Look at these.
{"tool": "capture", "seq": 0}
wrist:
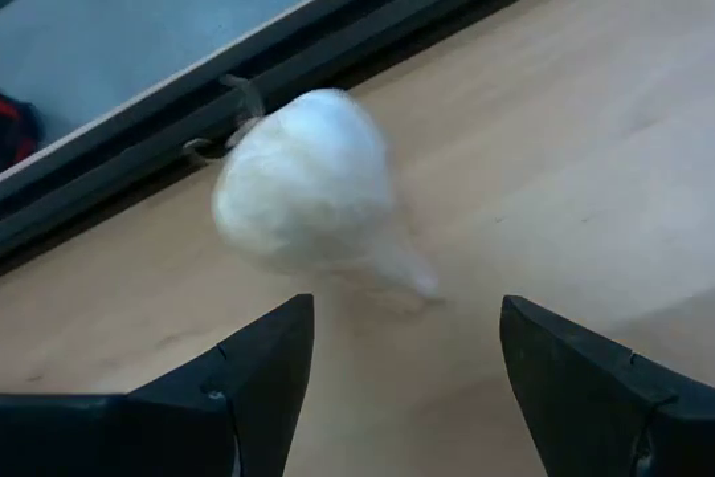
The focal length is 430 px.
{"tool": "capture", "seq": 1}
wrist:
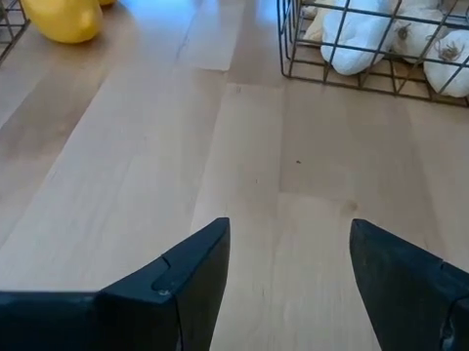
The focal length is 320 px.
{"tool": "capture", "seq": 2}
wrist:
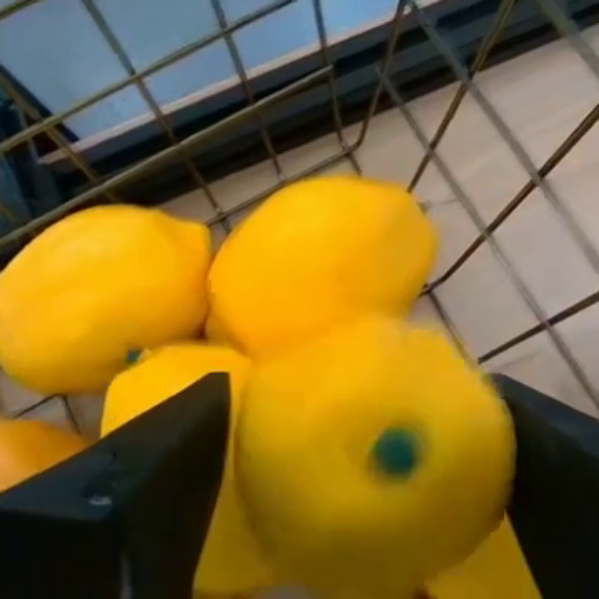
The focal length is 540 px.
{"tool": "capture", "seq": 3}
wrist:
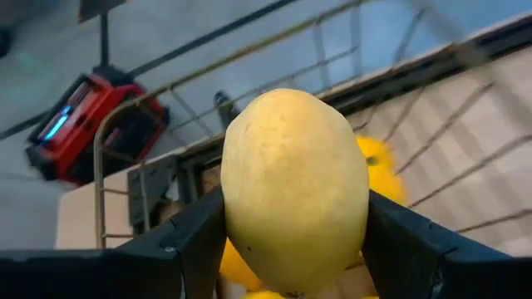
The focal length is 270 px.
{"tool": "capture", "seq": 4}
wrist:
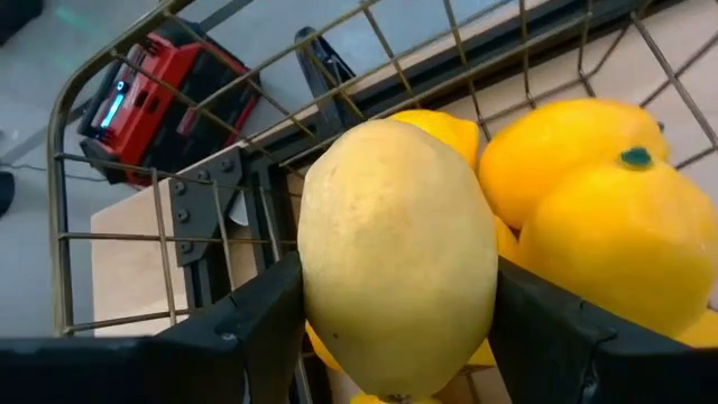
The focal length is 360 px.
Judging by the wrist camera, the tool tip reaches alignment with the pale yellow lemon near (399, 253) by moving up.
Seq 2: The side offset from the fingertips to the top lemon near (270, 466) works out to 1.6 centimetres left.
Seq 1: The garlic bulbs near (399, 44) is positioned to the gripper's right.
